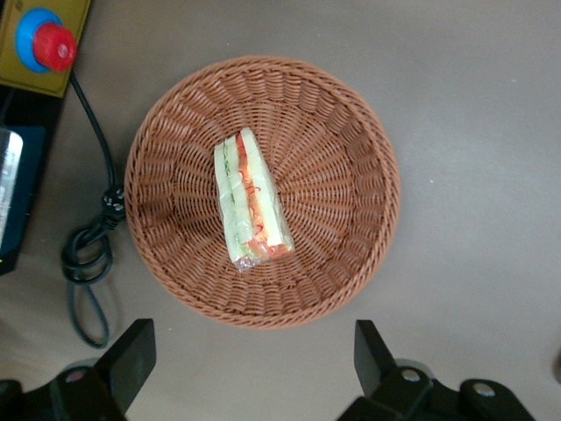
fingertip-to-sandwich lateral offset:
left by 1.7 cm
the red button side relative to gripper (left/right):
left
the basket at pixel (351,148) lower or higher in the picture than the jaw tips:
higher
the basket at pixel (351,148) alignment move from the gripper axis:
right by 9.0 cm / up by 8.9 cm
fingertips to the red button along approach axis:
18.3 cm
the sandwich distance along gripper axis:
16.2 cm
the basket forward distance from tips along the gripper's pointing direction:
23.4 cm
